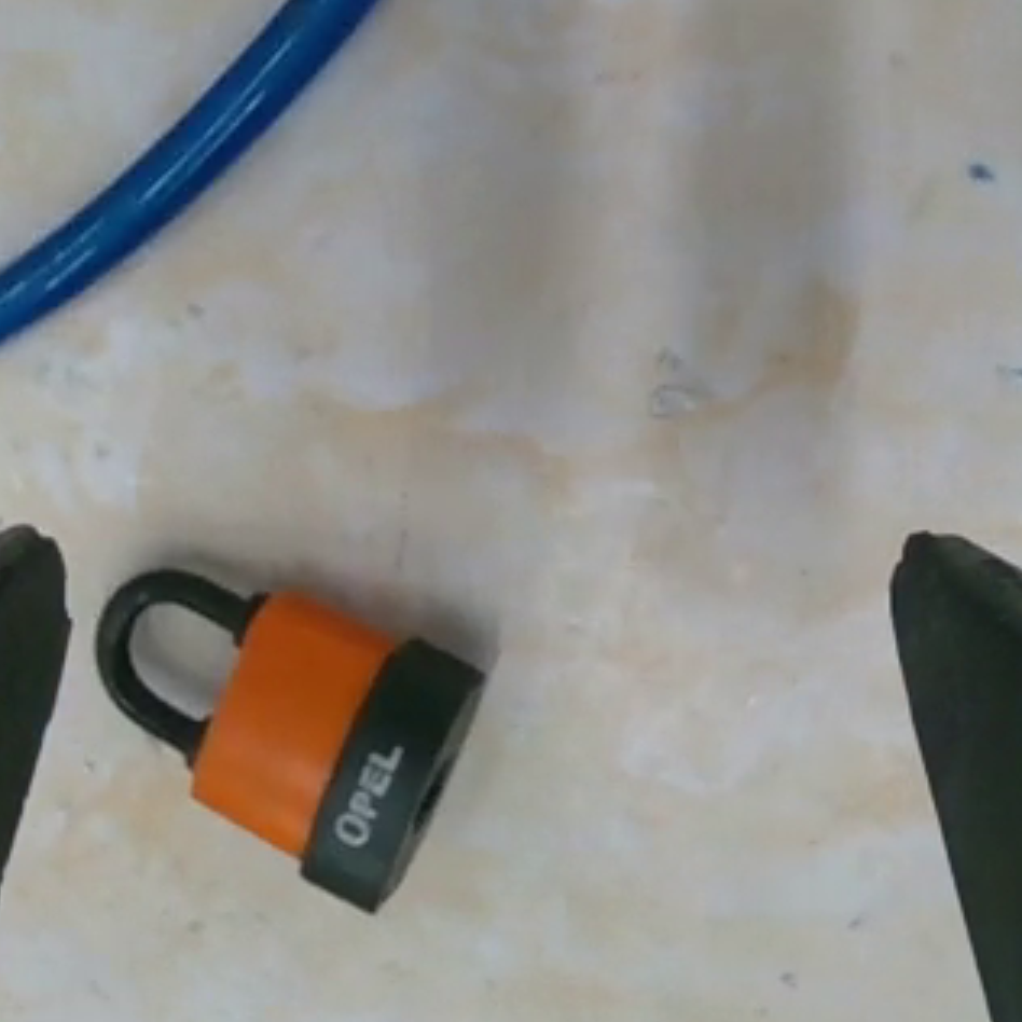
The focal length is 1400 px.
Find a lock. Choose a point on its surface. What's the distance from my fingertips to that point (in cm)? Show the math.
Where the fingertips would meet: pixel (487, 562), depth ≈ 14.9 cm
Lock: pixel (318, 755), depth ≈ 24.4 cm
Forward = object depth - fingertip depth = 24.4 - 14.9 = 9.5 cm
Right of the fingertips ≈ -3.2 cm
Down from the fingertips ≈ 4.7 cm
Total distance = √(forward² + right² + down²) = √(9.5² + (-3.2)² + 4.7²) = 11.1 cm
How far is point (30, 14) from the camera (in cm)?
25.8
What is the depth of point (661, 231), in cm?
24.0
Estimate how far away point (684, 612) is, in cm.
25.1
